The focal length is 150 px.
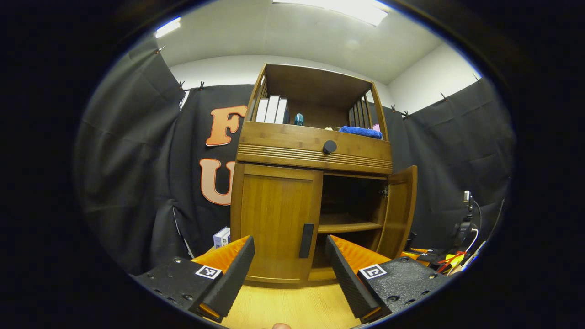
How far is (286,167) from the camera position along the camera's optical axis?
0.447 meters

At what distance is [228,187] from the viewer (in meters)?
0.824

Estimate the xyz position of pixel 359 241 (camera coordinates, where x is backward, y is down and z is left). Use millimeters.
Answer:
(-570, 412, -330)

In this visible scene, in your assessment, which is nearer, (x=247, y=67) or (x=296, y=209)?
(x=296, y=209)

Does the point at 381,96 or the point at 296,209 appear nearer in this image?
the point at 296,209

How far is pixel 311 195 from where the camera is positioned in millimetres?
441

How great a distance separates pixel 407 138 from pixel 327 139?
1066 mm

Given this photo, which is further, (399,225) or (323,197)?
(323,197)

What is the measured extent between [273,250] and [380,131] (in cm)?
67.7

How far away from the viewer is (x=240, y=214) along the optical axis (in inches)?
15.97

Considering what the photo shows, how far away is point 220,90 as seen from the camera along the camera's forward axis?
0.930 m

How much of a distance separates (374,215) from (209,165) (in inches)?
37.52

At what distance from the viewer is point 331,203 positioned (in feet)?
2.560

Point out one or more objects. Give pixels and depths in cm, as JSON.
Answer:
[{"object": "small box", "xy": [220, 235], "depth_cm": 51.8}, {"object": "blue towel", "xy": [361, 131], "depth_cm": 51.2}, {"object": "inner shelf", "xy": [348, 226], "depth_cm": 48.4}, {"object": "brown wooden shoe cabinet", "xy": [315, 153], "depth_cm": 45.5}]

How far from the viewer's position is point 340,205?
2.570 ft

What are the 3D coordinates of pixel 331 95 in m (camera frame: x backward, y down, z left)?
(-0.793, -0.507, -0.247)

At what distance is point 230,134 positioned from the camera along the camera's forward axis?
2.804 ft

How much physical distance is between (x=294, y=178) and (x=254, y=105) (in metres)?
0.372
